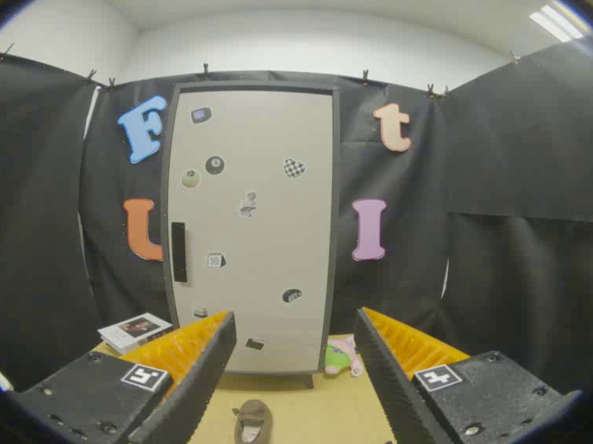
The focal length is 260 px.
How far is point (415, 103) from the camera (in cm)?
113.3
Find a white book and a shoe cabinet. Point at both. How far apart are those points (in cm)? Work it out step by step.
White book: at (135, 330), depth: about 73.7 cm
Shoe cabinet: at (251, 228), depth: about 54.8 cm
Offset in the image plane: about 65.6 cm
Depth offset = 73.7 - 54.8 = 18.9 cm
Distance = sqrt(offset in the image plane^2 + depth offset^2) = sqrt(65.6^2 + 18.9^2) = 68.3 cm
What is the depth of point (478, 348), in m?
0.837
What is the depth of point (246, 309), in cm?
56.9
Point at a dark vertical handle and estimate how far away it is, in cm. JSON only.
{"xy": [179, 251], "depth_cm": 52.5}
